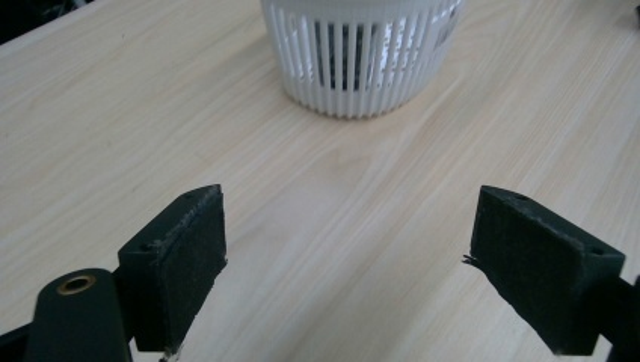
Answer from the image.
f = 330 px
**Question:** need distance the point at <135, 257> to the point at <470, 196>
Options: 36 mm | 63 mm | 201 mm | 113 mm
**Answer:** 201 mm

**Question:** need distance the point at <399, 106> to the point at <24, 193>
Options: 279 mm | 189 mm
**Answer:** 279 mm

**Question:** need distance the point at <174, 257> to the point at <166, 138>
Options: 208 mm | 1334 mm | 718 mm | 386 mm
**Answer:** 208 mm

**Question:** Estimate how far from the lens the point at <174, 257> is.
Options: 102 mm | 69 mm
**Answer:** 69 mm

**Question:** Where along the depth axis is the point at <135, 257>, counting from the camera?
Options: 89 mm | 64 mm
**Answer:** 64 mm

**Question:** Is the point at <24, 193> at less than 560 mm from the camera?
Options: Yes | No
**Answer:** Yes

